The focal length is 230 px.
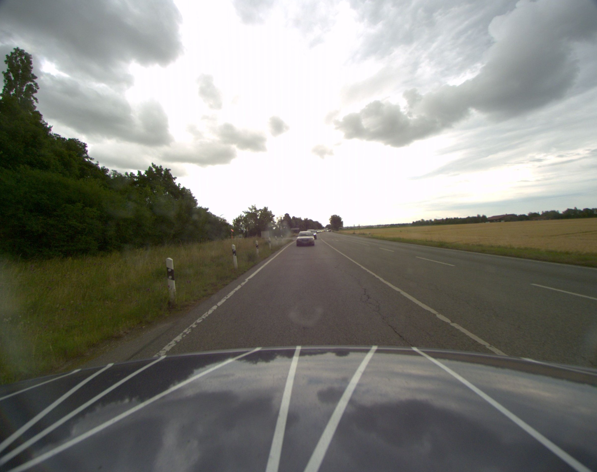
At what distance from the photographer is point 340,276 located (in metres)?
7.96

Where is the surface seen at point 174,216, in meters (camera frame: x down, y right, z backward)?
(-2.01, -12.43, -22.69)

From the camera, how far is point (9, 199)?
423 inches

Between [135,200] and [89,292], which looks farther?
[135,200]

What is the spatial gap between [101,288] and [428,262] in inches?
490

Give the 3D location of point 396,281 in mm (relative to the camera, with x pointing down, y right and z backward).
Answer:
(1404, 3017, -6924)

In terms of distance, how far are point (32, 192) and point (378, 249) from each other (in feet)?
68.7

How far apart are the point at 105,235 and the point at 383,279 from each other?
1624cm

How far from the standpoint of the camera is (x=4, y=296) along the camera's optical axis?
6.13m

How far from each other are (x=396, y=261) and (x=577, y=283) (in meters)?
5.77

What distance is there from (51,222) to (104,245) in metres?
3.95

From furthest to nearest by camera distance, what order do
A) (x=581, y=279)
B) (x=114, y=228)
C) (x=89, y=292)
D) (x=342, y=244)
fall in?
(x=342, y=244) → (x=114, y=228) → (x=581, y=279) → (x=89, y=292)

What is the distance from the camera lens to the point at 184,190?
113 ft

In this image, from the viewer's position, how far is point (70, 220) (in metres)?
11.7

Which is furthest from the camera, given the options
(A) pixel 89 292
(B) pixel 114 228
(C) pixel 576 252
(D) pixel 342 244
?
(D) pixel 342 244

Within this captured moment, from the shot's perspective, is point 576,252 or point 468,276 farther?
point 576,252

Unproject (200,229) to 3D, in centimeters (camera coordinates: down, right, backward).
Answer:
(-75, -1166, -2698)

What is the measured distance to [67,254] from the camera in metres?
13.7

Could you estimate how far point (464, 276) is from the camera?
7320 millimetres

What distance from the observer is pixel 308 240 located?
21.8 m

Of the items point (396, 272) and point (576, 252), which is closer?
point (396, 272)

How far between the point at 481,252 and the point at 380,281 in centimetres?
988

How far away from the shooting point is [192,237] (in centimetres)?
2572
